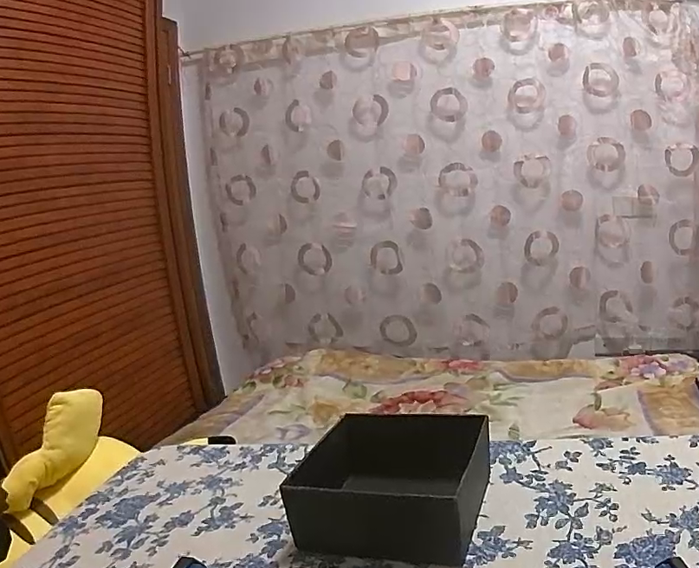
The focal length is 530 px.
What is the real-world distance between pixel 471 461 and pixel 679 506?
170 millimetres

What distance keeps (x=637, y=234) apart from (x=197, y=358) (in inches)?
67.91

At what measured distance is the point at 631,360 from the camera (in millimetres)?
1375

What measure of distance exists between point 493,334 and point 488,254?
1.146 ft

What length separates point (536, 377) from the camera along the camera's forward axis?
138.3 centimetres

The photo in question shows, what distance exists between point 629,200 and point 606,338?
605 mm

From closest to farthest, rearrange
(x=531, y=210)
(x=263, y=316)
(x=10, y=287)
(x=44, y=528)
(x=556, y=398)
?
1. (x=44, y=528)
2. (x=10, y=287)
3. (x=556, y=398)
4. (x=531, y=210)
5. (x=263, y=316)

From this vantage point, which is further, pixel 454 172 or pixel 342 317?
pixel 342 317

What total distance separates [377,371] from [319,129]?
1.216 metres

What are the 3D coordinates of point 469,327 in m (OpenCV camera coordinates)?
(0.510, 0.183, 2.249)

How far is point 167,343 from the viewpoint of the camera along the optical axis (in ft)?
4.690

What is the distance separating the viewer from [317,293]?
242.1 cm

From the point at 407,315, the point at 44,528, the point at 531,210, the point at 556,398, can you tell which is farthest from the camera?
the point at 407,315

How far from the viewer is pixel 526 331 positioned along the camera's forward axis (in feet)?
7.157

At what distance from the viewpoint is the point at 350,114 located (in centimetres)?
225.7

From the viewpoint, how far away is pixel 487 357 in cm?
224.5

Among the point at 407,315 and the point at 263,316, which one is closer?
the point at 407,315

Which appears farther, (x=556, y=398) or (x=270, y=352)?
(x=270, y=352)

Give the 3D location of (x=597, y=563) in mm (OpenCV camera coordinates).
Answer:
(160, 177, 284)

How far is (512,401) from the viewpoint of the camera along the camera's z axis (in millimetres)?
1257

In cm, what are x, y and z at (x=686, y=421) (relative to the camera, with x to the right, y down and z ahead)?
(74.4, 27.4, 98.5)

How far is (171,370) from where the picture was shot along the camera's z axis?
1.431 meters

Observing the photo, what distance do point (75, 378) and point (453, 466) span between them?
3.169 feet
